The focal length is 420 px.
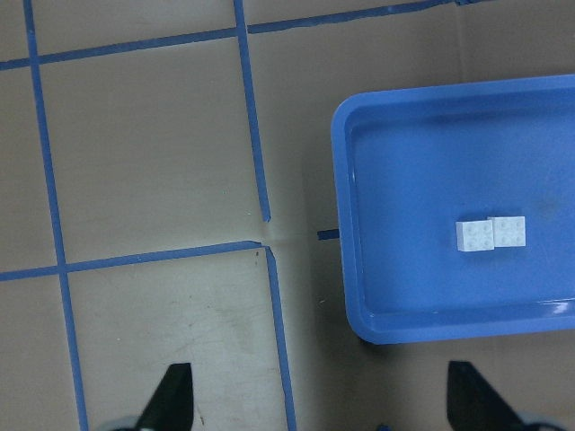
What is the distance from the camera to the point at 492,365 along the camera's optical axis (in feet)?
1.53

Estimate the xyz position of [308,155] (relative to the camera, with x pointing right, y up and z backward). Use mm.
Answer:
(19, 66, -467)

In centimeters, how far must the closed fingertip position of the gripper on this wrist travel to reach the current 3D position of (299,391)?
34.5

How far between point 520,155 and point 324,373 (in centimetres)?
32.9

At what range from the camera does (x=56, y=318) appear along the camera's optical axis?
47.8 cm

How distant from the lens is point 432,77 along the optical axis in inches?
18.17

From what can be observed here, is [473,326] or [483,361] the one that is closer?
[473,326]

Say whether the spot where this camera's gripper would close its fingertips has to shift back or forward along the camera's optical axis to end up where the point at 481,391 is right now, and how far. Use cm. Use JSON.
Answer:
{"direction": "back", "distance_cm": 3.8}

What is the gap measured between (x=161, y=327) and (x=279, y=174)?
8.70 inches

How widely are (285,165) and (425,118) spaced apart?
0.538ft

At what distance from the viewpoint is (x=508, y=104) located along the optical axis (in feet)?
1.49

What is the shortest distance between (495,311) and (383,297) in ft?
0.40

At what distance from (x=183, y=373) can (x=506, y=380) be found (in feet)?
1.49

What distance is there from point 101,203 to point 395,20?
39.0 centimetres

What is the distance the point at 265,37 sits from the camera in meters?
0.47

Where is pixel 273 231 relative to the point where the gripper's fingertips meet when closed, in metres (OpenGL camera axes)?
(-0.032, 0.040, -0.310)

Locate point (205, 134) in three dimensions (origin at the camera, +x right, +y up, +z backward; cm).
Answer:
(-9.7, 9.1, -46.9)

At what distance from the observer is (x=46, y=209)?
47.5cm

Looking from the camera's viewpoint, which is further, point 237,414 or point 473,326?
point 237,414

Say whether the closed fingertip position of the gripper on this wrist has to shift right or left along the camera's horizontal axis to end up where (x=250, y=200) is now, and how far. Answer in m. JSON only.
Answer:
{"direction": "left", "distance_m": 0.058}

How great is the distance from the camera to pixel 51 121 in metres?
0.47

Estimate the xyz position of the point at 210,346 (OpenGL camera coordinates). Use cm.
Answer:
(-9.2, -15.0, -47.5)

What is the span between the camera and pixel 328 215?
0.47m

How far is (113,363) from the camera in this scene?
0.48 metres
